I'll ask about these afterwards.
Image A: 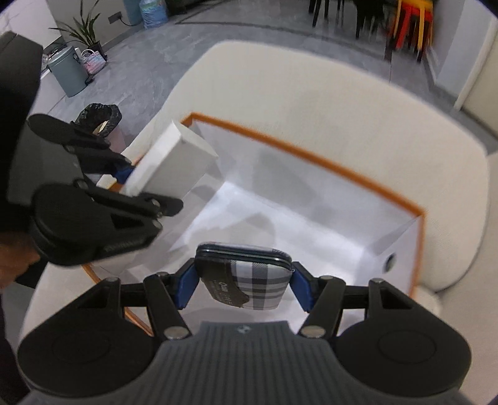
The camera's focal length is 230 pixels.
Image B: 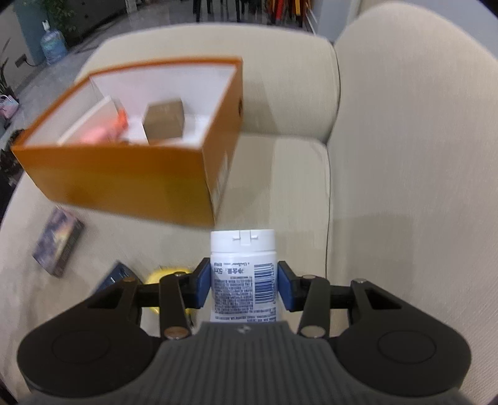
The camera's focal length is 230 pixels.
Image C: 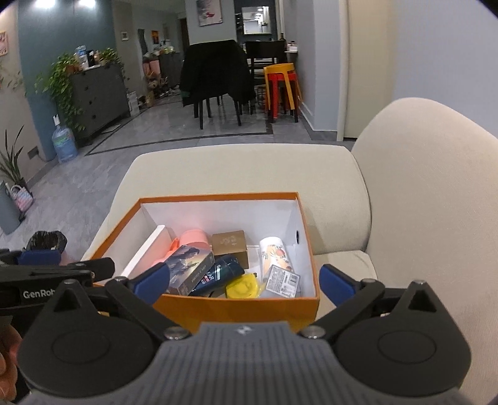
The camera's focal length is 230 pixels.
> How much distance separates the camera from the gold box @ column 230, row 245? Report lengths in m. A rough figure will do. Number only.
0.38
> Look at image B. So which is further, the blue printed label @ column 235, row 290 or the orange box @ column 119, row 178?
orange box
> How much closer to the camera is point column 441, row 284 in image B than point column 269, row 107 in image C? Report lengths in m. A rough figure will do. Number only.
2.02
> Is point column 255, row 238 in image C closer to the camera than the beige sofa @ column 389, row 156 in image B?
no
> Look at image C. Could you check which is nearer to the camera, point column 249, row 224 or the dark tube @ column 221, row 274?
dark tube @ column 221, row 274
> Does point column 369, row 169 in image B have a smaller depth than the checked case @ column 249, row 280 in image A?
no
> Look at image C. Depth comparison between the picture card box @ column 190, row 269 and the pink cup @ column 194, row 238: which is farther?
pink cup
